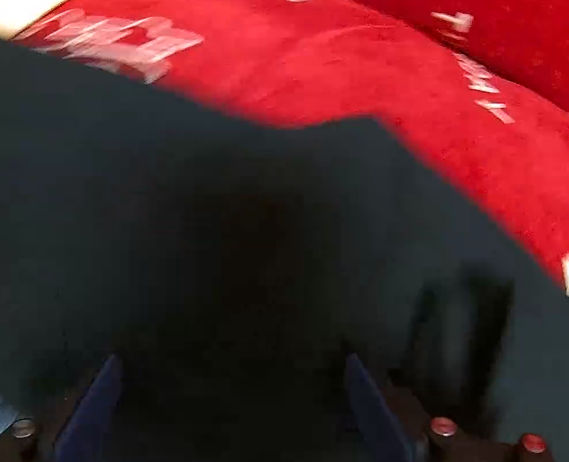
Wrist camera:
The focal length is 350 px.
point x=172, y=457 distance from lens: 9.4 cm
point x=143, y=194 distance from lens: 13.3 cm
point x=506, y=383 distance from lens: 11.8 cm
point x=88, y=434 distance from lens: 6.9 cm
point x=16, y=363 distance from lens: 9.5 cm
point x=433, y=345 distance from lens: 12.3 cm
